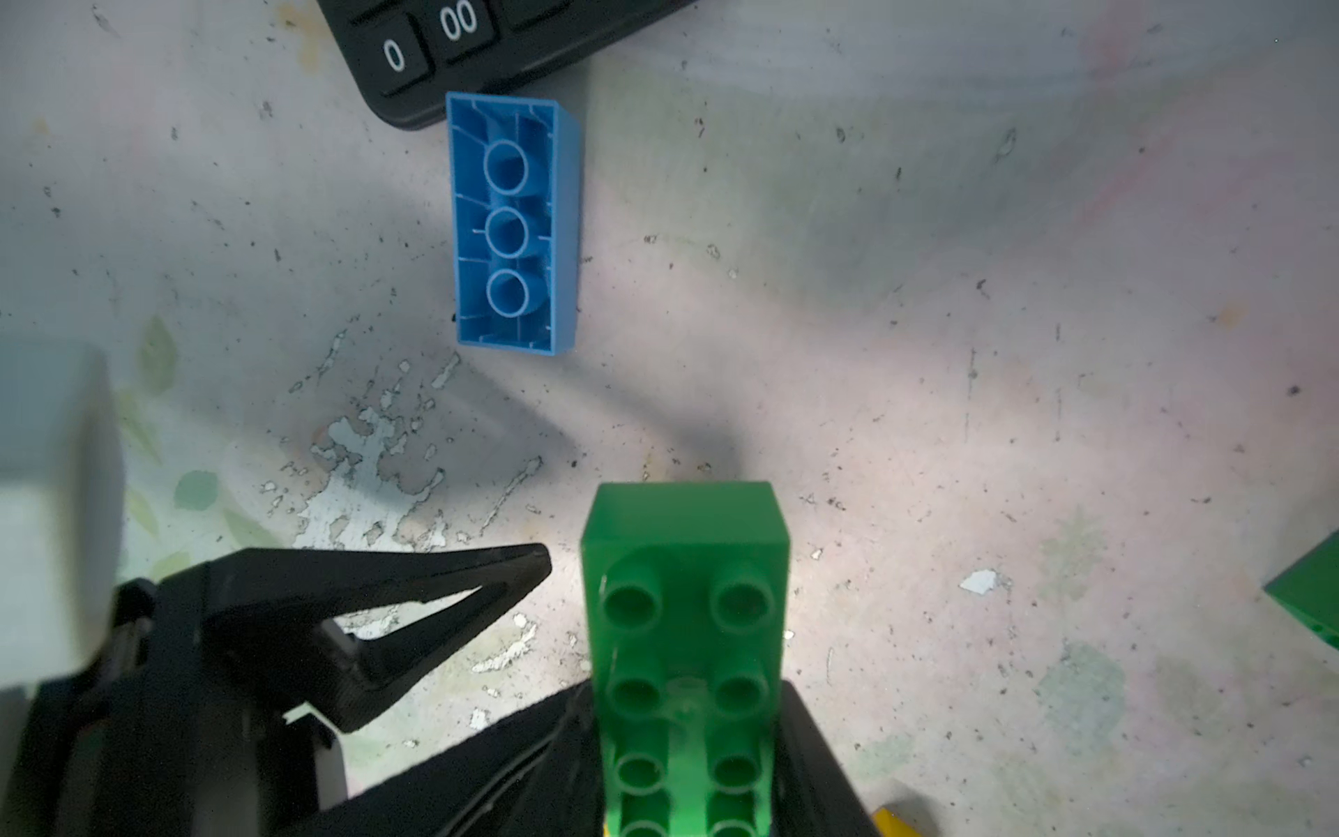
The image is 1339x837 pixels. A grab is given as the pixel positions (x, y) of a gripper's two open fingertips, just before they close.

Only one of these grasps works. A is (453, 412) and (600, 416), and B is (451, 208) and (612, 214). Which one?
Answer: B

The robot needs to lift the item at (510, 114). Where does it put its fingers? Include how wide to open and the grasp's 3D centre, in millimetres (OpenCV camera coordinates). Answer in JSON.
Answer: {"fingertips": [[450, 234], [612, 255]], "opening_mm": 56, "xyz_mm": [-49, -59, 158]}

